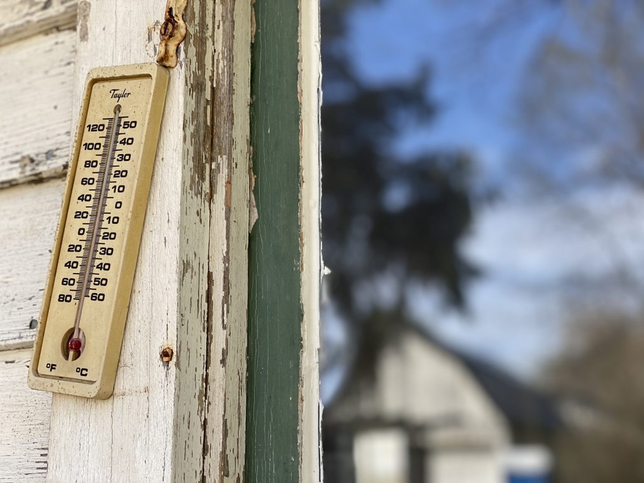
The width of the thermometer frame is 0.048 m.
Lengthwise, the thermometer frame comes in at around 0.200 m.
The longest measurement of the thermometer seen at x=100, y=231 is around 0.200 m.
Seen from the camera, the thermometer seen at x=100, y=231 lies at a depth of 0.626 m.
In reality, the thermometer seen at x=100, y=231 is 0.049 m wide.
